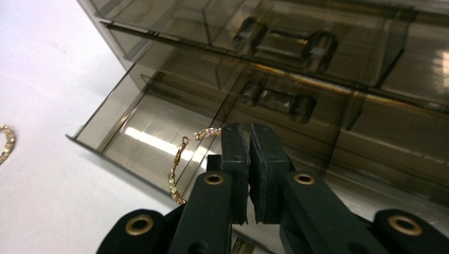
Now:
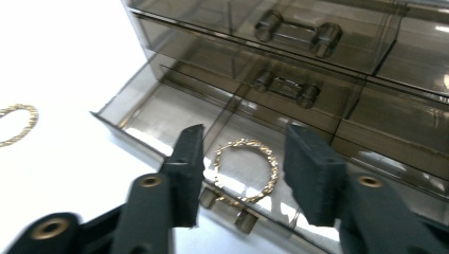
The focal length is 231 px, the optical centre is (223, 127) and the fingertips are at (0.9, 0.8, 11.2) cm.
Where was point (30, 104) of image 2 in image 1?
[6, 124]
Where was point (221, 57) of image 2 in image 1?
[204, 68]
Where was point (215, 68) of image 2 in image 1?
[199, 79]
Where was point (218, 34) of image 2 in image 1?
[196, 44]
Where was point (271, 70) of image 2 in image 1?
[259, 81]
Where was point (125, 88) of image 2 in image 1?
[103, 105]
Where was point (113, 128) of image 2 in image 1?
[94, 153]
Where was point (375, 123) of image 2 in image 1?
[377, 134]
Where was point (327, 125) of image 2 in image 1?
[327, 136]
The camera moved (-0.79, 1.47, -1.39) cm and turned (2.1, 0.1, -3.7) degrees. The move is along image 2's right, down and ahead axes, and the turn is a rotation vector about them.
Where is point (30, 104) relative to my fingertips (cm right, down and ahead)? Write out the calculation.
Match in image 1: (6, 124)
Lens distortion: small
Corrected for the turn = (6, 124) rotated by (-2.1, -0.1, 3.7) degrees = (6, 118)
Parallax in x = 6 - 30 = -24 px
Pixels from centre = 6 - 223 = -217 px
Depth = (focal length * move right - pixels from centre * move ahead) / parallax = (231 * (-0.79) - (-217) * (-1.39)) / (-24) = (-182.49 - 301.63) / (-24) = -484.12 / (-24) = 20.2 cm
Right of the camera: about -17.1 cm
Down from the camera: about -2.1 cm
From the fingertips = (right, down, depth) - fingertips = (-17.1, -2.1, 20.2) - (0.9, 0.8, 11.2) = (-18.0, -2.9, 9.0) cm
Would closing now pinch that exact spot? no
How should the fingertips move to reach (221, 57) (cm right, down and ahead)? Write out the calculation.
Match in image 1: (204, 68)
Lens distortion: small
Corrected for the turn = (204, 68) rotated by (-2.1, -0.1, 3.7) degrees = (207, 76)
Parallax in y = 76 - 57 = 19 px
Pixels from centre = 76 - 127 = -51 px
Depth = (focal length * move down - pixels from centre * move ahead) / parallax = (231 * 1.47 - (-51) * (-1.39)) / 19 = (339.57 - 70.89) / 19 = 268.68 / 19 = 14.1 cm
Right of the camera = (x - centre x) * depth / focal length = (221 - 223) * 14.1 / 231 = -0.1 cm
Down from the camera = (y - centre y) * depth / focal length = (57 - 127) * 14.1 / 231 = -4.3 cm
From the fingertips = (right, down, depth) - fingertips = (-0.1, -4.3, 14.1) - (0.9, 0.8, 11.2) = (-1.0, -5.1, 2.9) cm
Would closing now pinch that exact spot? no
